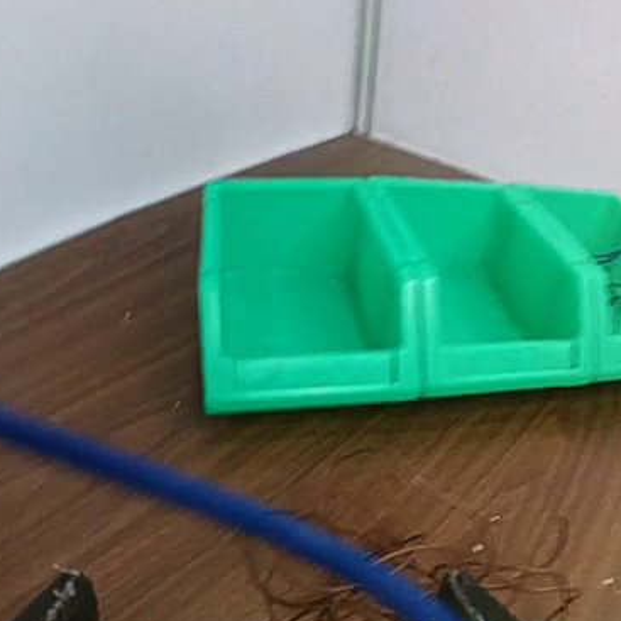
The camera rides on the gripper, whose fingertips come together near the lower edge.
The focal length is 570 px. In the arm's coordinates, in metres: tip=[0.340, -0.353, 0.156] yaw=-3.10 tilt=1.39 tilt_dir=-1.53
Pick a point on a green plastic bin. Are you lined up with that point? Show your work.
Green plastic bin: pixel (378, 288)
Spot straight below the gripper: below the picture
Offset right in the picture ≈ 0.074 m
Offset up in the picture ≈ 0.259 m
Picture right, in the arm's axes = (cos(yaw), sin(yaw)) = (cos(-3.10), sin(-3.10)) = (-0.999, -0.042)
Picture up, in the arm's axes = (-sin(yaw), cos(yaw)) = (0.042, -0.999)
Move = offset right * picture right + offset up * picture up = 0.074 * (-0.999, -0.042) + 0.259 * (0.042, -0.999) = (-0.063, -0.262) m
New position = tip + move = (0.340, -0.353) + (-0.063, -0.262) = (0.277, -0.615) m
Distance to move = sqrt((-0.063)^2 + (-0.262)^2) = 0.269 m
Lined up (within 0.02 m)? 0.269 >= 0.02, so no
